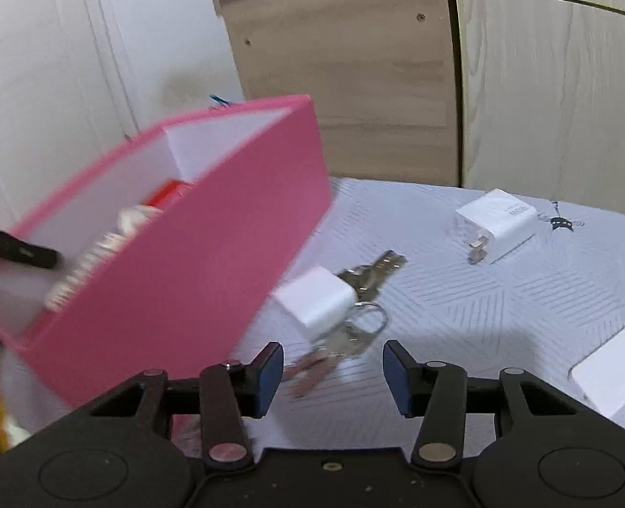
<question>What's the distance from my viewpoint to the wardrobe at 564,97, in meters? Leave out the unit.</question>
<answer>0.423</answer>
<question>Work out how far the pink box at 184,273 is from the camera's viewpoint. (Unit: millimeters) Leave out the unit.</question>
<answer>184</answer>
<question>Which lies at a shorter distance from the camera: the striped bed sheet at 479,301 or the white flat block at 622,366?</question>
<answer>white flat block</answer>
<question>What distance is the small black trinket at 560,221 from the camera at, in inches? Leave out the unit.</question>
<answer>10.4</answer>
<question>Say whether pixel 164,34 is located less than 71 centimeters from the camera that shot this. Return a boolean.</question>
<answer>false</answer>
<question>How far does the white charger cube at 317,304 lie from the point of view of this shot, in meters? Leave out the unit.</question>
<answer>0.223</answer>
